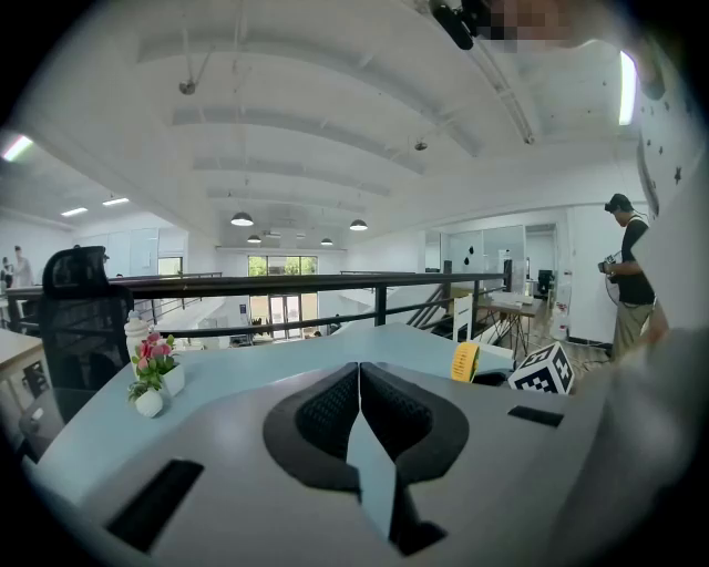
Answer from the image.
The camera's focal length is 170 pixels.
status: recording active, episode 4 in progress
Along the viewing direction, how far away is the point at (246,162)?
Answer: It's 9.5 feet away.
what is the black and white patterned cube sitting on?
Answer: the light blue tabletop
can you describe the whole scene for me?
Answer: a gripper with dark jaws reaches over a pale table in a bright white loft-style space with a curved ceiling and hanging lamps. small potted plants, a yellow object and a patterned cube are on the table, with a black railing behind it. a person in a dark cap stands off to the right, and an office chair is on the left.
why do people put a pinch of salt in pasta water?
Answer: it seasons the pasta from the inside as it cooks.
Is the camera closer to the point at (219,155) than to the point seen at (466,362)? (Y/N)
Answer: N
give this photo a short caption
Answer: gripper over a table in a bright loft office
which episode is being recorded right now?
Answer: episode 4
